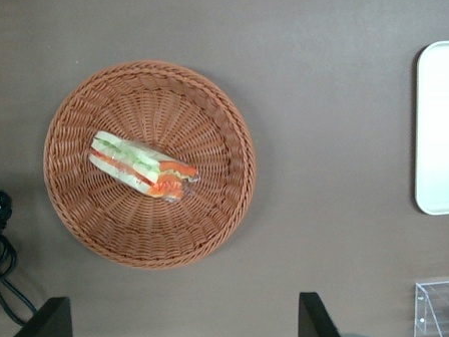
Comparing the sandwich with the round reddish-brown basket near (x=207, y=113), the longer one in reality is the round reddish-brown basket.
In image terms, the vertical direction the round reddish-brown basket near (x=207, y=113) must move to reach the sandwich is down.
